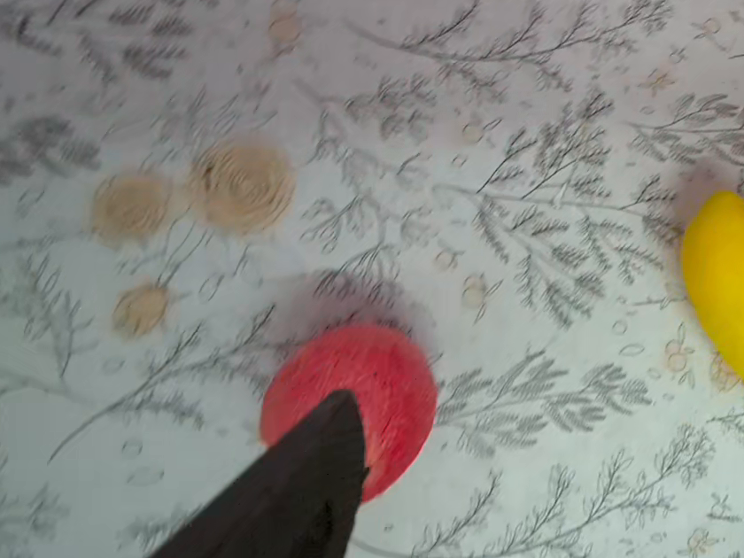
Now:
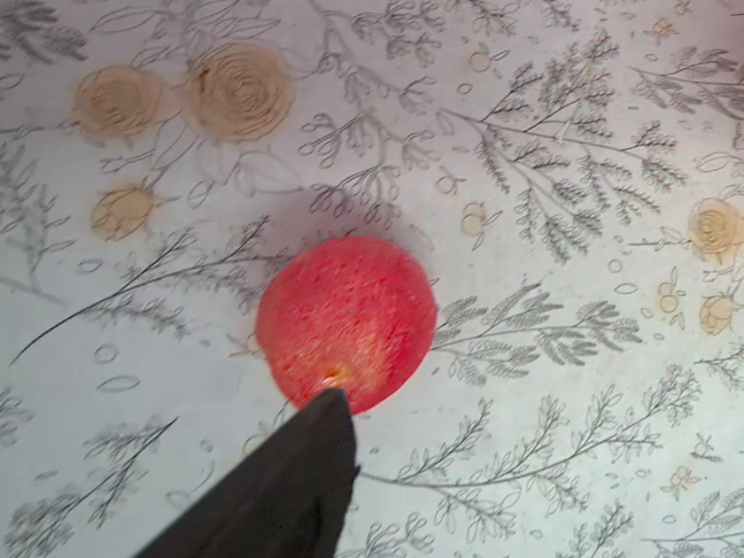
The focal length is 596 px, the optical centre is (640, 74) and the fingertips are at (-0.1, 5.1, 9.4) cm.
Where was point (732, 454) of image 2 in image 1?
out of view
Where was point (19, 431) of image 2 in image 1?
[58, 526]
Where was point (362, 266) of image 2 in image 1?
[362, 349]
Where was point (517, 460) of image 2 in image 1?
[529, 530]
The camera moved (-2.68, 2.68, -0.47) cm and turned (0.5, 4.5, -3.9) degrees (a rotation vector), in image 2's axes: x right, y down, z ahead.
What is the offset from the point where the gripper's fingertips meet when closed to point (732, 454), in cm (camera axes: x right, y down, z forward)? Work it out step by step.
Match in image 1: out of view, so can't triangulate
Depth ≈ 28.0 cm
Right of the camera ≈ 4.4 cm
Down from the camera ≈ 16.7 cm
From the fingertips = (right, down, depth) - fingertips = (4.4, 16.7, 28.0) - (-0.1, 5.1, 9.4) = (4.5, 11.6, 18.6) cm
Between the fingers? no
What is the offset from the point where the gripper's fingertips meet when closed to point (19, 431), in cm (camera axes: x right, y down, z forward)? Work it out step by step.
Match in image 1: (58, 526)
Lens distortion: small, but non-square pixels can throw off triangulation
Depth ≈ 20.2 cm
Right of the camera ≈ -21.1 cm
Down from the camera ≈ 11.3 cm
From the fingertips = (right, down, depth) - fingertips = (-21.1, 11.3, 20.2) - (-0.1, 5.1, 9.4) = (-21.0, 6.2, 10.8) cm
Between the fingers? no
